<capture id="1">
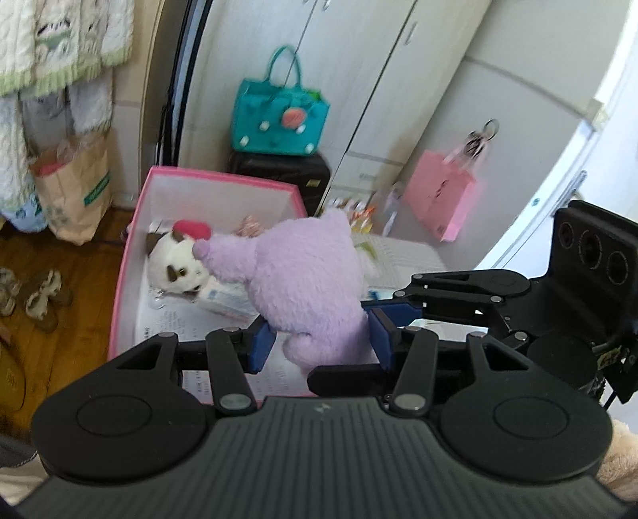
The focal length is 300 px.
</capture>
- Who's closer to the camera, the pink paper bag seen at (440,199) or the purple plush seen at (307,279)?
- Pretty sure it's the purple plush.
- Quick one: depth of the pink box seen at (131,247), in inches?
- 10.0 inches.
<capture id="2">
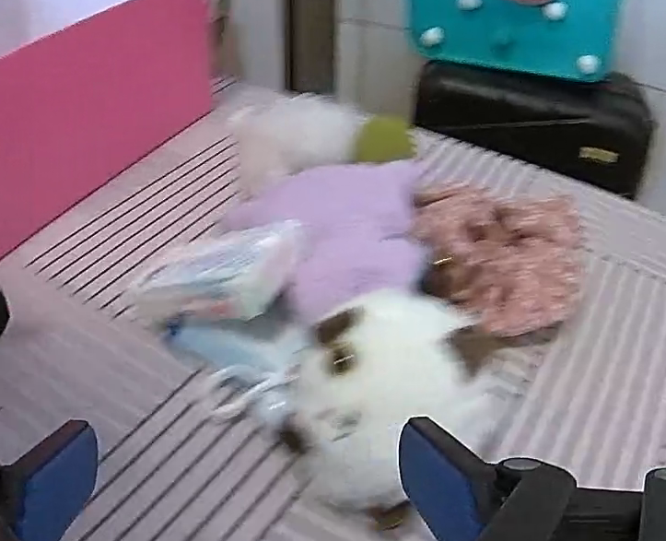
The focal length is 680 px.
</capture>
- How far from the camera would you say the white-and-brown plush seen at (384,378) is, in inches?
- 8.2 inches or so.
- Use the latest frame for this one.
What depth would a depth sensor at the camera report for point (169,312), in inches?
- About 11.8 inches.
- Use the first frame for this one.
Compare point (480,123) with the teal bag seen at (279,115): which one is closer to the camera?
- Should be the teal bag seen at (279,115).
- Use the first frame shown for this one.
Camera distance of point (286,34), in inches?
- Around 31.8 inches.
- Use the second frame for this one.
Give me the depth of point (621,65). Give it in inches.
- I'd say 40.1 inches.
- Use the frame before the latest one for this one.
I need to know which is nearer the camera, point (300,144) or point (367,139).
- Should be point (300,144).
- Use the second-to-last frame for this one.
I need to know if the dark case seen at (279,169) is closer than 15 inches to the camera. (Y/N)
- N.
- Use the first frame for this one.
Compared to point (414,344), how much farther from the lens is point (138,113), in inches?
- My estimate is 32.3 inches.
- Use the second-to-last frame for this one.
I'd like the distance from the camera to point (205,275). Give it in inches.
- It's about 12.6 inches away.
